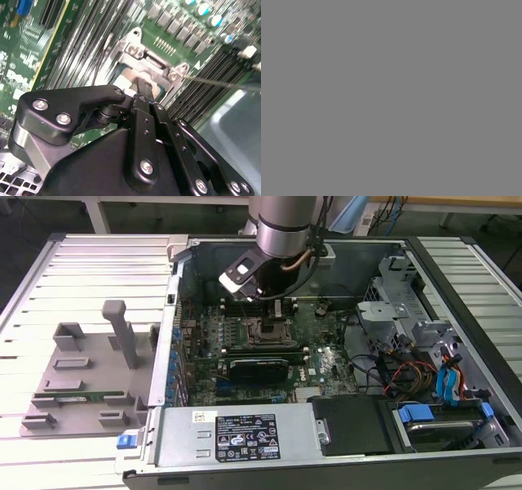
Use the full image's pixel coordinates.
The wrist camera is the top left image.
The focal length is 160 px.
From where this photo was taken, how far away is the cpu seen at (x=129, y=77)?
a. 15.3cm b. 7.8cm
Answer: a
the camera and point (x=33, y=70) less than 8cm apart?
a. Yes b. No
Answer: b
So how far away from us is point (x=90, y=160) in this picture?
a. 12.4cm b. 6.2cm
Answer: b
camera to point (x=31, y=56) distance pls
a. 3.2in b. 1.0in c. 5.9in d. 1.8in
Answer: c
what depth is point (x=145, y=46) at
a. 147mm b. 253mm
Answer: a
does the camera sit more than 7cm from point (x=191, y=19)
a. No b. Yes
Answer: b
